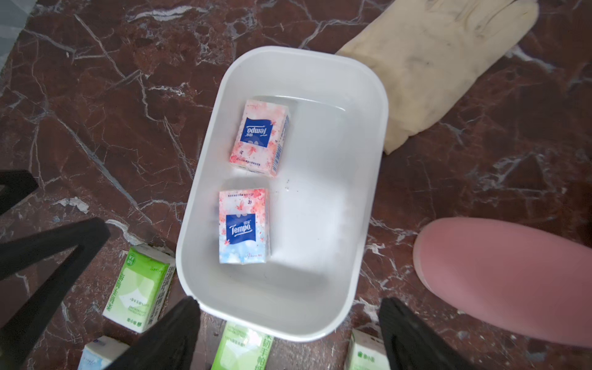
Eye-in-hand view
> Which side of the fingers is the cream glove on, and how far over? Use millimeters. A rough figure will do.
Looks like 171 mm right.
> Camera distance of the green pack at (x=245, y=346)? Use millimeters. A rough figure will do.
About 211 mm from the camera.
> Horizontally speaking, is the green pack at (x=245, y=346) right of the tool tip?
No
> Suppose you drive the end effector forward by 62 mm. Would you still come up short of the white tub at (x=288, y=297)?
Yes
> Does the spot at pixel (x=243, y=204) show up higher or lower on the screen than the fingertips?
The spot at pixel (x=243, y=204) is higher in the image.
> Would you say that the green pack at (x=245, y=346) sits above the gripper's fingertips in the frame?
No.
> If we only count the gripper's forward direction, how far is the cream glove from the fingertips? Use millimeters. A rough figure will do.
239 mm in the pointing direction.
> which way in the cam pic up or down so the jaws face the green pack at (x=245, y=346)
I'd say down.
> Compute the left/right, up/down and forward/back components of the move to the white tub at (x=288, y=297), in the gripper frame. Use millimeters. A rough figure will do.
It's 2 mm left, 117 mm down and 92 mm forward in the gripper's frame.
